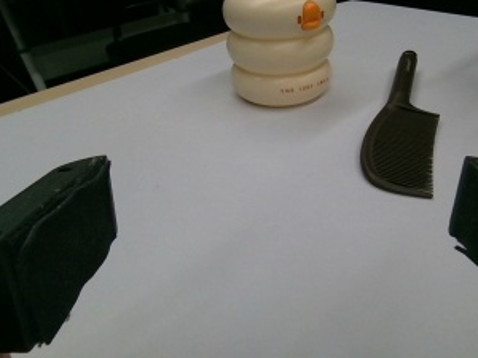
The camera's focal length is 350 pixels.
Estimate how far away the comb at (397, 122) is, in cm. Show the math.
Physical size: about 5.4 cm
Edges: (371, 120), (438, 126)
Size in pixels = sqrt((438 - 371)^2 + (126 - 120)^2) = 67 px
Distance = focal length * physical size / size in pixels = 350 * 5.4 / 67 = 28.2 cm
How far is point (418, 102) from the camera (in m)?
0.330
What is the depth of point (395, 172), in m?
0.242
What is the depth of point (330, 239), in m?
0.206
